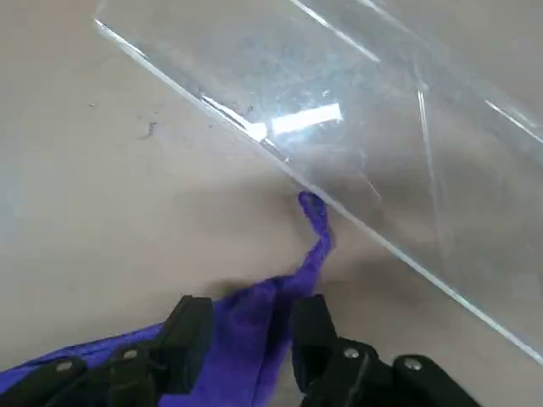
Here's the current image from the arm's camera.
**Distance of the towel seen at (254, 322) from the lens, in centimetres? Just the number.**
19.1

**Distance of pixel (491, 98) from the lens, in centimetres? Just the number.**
16.3

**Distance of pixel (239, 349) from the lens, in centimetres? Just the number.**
19.3

